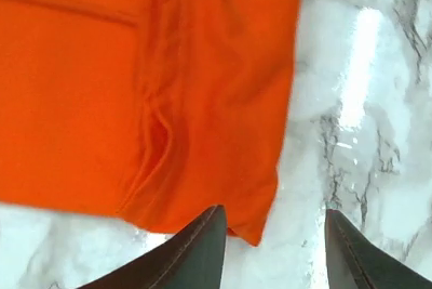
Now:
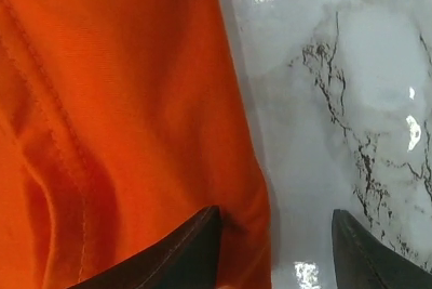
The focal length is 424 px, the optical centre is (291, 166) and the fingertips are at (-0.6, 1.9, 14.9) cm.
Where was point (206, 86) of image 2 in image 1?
[274, 114]
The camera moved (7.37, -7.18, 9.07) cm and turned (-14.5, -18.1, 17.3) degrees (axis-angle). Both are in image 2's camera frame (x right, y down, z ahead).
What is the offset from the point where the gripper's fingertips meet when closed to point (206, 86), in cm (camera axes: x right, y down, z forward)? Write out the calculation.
Same point in image 1: (274, 114)
Lens distortion: small
With the camera's turn undone = (274, 114) rotated by (14.5, 18.1, -17.3) degrees = (379, -17)
Parallax in x = 379 - 206 = 173 px
Pixels from centre = 379 - 291 = 88 px
Depth = (focal length * move right - pixels from centre * move ahead) / parallax = (424 * 7.37 - 88 * 9.07) / 173 = (3124.88 - 798.16) / 173 = 2326.72 / 173 = 13.4 cm
Right of the camera = (x - centre x) * depth / focal length = (206 - 291) * 13.4 / 424 = -2.7 cm
Down from the camera = (y - centre y) * depth / focal length = (86 - 166) * 13.4 / 424 = -2.5 cm
Offset = (right, down, depth) - fingertips = (-2.7, -2.5, 13.4) - (-0.6, 1.9, 14.9) = (-2.1, -4.4, -1.5) cm
If I closed now, would that point be between the fingertips? no
